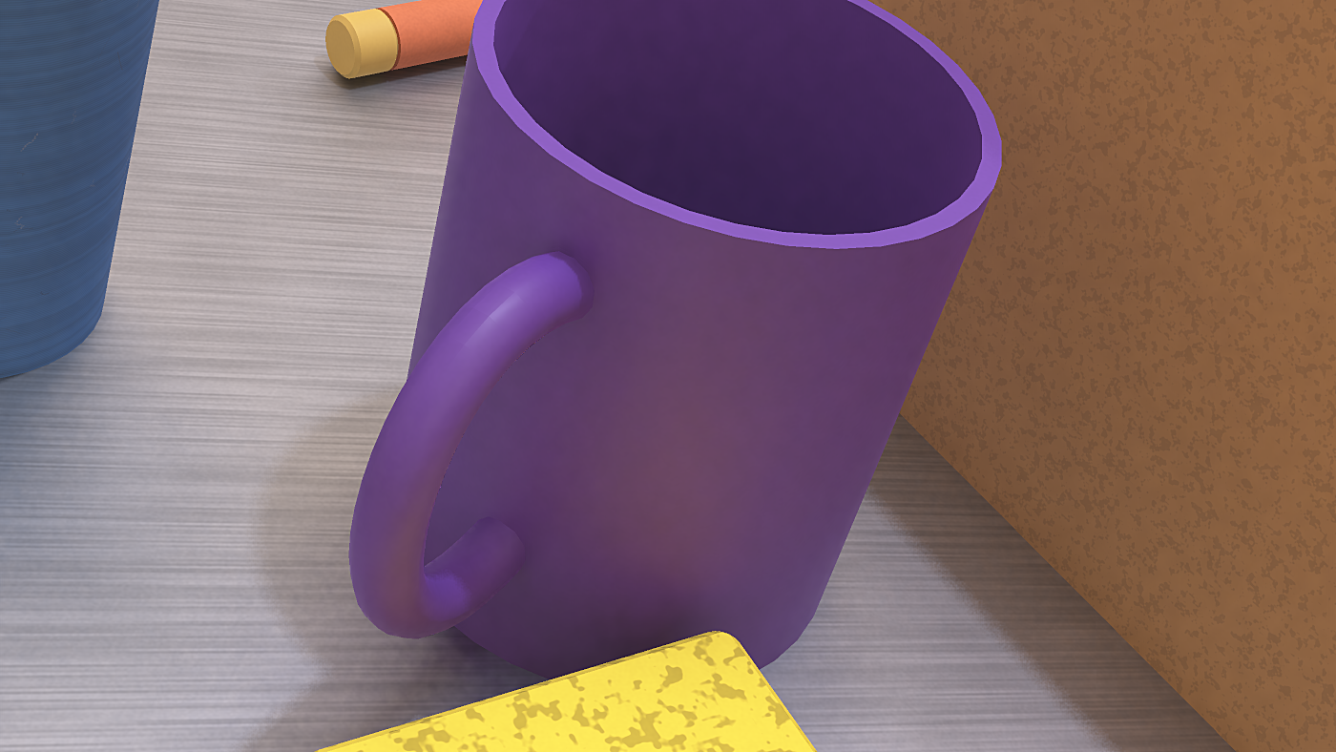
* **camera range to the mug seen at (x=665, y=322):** 247 millimeters
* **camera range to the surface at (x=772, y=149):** 316 millimeters
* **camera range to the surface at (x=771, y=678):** 306 millimeters
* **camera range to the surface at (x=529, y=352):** 260 millimeters
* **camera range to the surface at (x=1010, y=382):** 341 millimeters
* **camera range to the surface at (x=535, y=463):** 270 millimeters
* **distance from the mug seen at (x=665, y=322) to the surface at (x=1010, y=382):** 114 millimeters
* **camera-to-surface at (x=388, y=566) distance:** 241 millimeters
